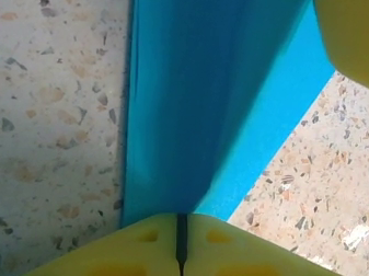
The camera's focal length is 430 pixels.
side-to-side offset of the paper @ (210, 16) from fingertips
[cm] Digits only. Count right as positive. 0.6
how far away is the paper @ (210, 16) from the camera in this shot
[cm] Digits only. 9.8
